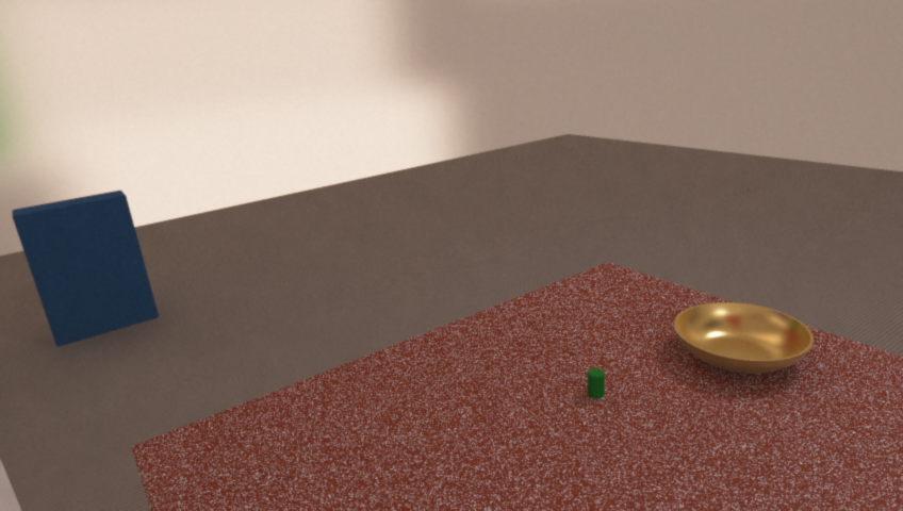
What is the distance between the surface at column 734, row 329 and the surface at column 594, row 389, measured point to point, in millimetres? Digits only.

218

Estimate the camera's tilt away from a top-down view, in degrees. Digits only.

70

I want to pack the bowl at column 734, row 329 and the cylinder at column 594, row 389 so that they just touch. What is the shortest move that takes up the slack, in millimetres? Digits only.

102

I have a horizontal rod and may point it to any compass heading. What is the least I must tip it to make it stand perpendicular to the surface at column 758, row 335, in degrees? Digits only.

59

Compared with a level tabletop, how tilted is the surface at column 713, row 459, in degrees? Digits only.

0

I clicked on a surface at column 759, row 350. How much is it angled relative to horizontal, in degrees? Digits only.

0

